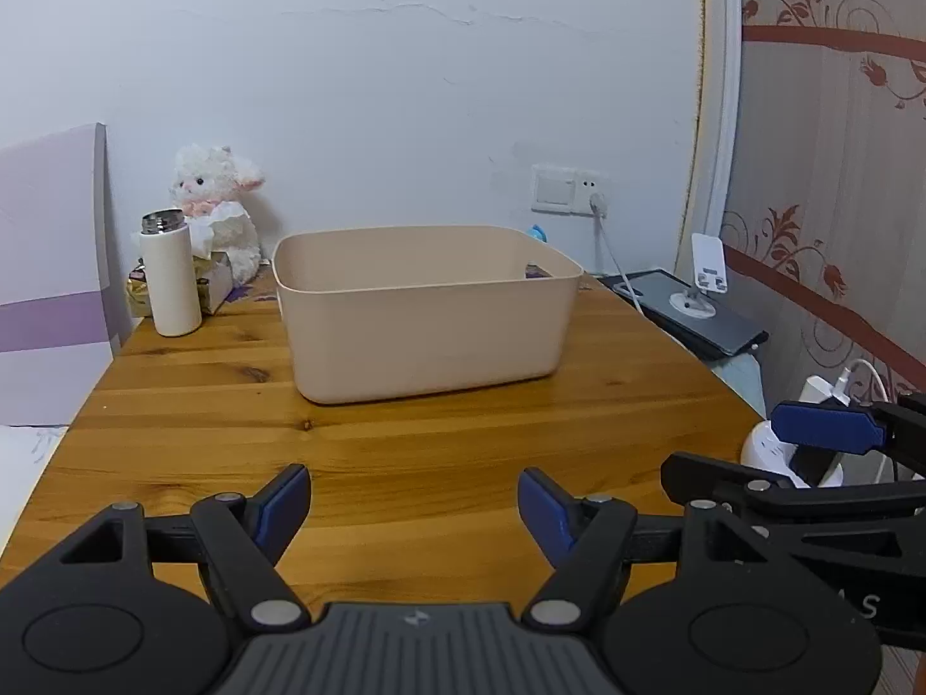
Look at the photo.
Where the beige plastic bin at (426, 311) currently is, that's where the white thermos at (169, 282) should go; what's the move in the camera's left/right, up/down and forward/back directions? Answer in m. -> Right: 0.305 m, down: 0.053 m, back: 0.121 m
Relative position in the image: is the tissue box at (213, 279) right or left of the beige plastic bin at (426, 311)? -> Left
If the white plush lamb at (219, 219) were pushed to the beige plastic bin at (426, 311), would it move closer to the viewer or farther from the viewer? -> Closer
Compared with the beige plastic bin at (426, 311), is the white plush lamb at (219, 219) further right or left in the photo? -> Left
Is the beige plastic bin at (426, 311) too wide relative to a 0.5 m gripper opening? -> No
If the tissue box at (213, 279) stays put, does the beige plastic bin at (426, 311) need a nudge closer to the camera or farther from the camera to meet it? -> Farther
